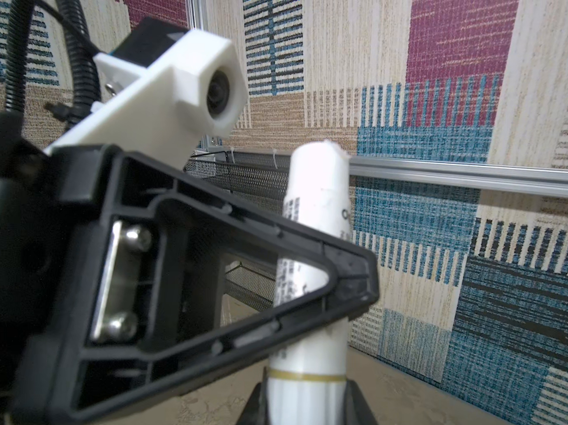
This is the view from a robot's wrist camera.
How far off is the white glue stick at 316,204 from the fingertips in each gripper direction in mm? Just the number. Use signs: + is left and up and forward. [-5, 56, 27]
